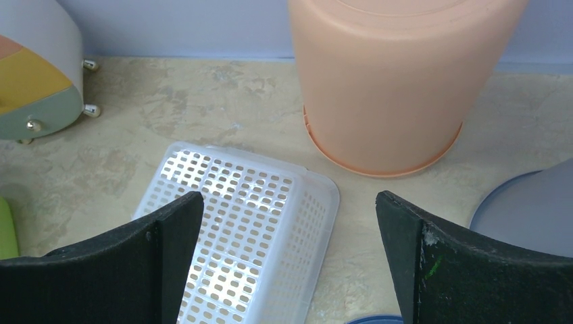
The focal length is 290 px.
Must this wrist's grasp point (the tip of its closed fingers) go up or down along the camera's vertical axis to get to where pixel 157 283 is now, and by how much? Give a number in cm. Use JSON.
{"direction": "down", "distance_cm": 2.4}

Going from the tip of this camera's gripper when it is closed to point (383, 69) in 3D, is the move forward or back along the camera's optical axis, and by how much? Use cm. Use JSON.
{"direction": "forward", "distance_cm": 8.4}

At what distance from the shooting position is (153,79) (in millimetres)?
583

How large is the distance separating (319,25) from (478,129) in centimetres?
32.0

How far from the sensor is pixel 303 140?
0.47 meters

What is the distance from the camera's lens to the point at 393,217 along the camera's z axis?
0.12 m

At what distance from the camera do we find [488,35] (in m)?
0.22

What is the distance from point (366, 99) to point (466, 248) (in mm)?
216

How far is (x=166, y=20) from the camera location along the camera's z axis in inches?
20.66

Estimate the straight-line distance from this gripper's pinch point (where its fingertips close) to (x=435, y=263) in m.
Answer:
0.08

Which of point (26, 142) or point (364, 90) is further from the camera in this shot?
point (26, 142)

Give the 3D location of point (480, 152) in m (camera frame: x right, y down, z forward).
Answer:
(0.268, -0.020, 0.411)

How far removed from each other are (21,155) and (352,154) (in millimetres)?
645

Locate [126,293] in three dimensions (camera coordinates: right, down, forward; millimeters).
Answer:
(-46, 36, 81)

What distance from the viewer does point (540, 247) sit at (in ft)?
0.88

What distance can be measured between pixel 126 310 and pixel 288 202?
25.2cm

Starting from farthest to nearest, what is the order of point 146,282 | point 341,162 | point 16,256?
point 16,256 → point 341,162 → point 146,282

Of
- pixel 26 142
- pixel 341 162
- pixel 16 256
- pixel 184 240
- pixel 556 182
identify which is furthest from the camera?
pixel 26 142

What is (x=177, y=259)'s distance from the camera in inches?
4.58

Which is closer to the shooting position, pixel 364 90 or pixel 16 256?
pixel 364 90

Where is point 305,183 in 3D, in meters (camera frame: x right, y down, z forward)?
(0.015, 0.021, 0.340)

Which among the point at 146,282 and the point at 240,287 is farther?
the point at 240,287

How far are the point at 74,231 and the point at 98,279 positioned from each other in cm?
53.1

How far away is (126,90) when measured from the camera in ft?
1.92

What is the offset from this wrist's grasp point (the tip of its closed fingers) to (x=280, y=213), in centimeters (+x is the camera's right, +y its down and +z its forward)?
(-1.2, 3.8, 17.8)

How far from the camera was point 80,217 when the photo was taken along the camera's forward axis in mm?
493

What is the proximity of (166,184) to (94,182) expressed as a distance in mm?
243
